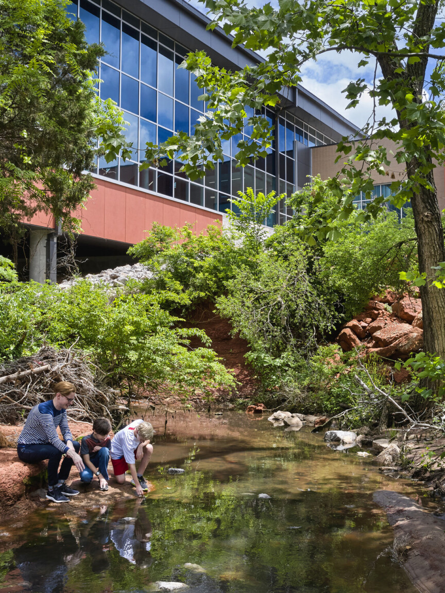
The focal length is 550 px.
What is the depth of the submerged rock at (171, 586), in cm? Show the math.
Edges: (150, 585), (188, 587)
True span ~ 27.8 cm
Span in pixels = sqrt((188 - 150)**2 + (587 - 585)**2) = 38 px
Depth = focal length * true span / span in pixels = 550 * 27.8 / 38 = 402.4 cm
